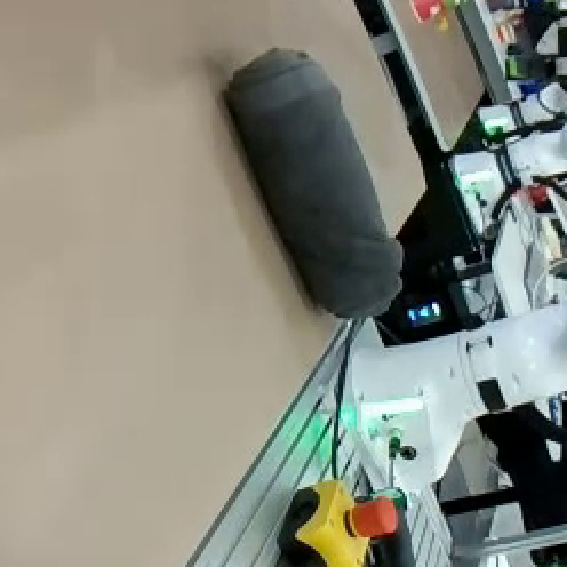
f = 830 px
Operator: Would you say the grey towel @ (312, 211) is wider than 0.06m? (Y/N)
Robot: Y
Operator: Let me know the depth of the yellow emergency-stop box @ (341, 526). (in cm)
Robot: around 79.9cm
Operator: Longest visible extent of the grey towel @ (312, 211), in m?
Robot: around 0.214m
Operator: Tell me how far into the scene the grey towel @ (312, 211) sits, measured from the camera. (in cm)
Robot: around 59.6cm
